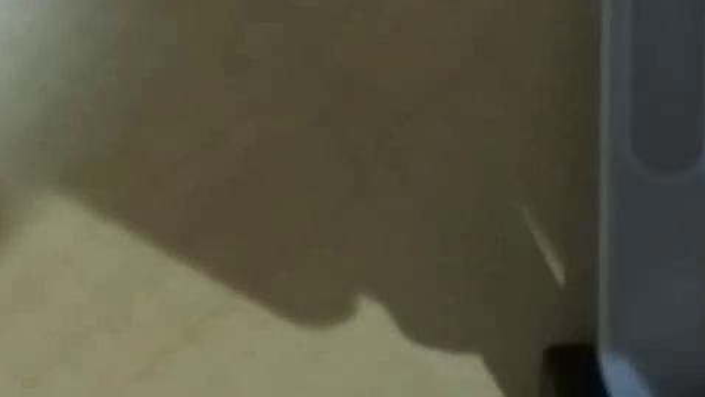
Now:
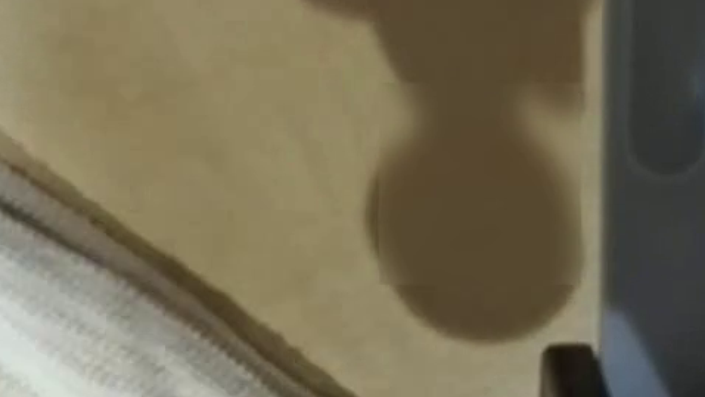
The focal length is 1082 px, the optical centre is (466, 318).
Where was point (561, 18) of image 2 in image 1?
out of view
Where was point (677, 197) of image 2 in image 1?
moved
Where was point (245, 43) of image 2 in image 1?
out of view
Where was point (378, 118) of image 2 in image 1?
out of view
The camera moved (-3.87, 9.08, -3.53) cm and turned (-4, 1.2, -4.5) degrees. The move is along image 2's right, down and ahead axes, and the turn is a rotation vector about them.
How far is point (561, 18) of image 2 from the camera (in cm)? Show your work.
In image 1: out of view, so can't triangulate
Depth ≈ 22.3 cm
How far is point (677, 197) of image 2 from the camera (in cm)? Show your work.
In image 1: it moved, so can't triangulate
Depth ≈ 16.0 cm
